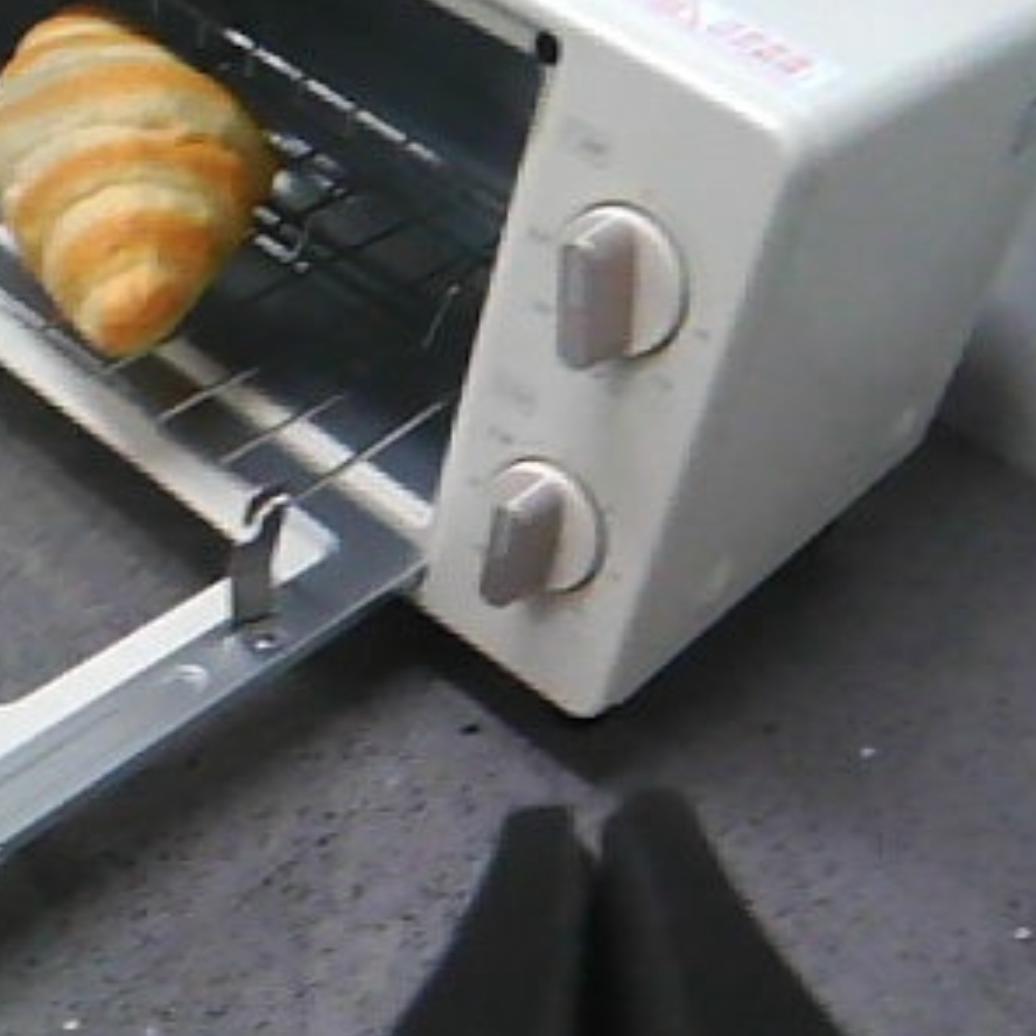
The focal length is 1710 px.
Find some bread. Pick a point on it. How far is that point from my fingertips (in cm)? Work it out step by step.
Where the fingertips would meet: at (618, 926), depth ≈ 11.7 cm
Bread: at (124, 166), depth ≈ 45.9 cm
Ahead = object depth − fingertip depth = 45.9 − 11.7 = 34.2 cm
Right of the fingertips ≈ -13.0 cm
Down from the fingertips ≈ -11.0 cm
Distance = √(ahead² + right² + down²) = √(34.2² + (-13.0)² + (-11.0)²) = 38.2 cm
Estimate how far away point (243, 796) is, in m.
0.449
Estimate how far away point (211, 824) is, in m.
0.439
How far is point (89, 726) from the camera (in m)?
0.408
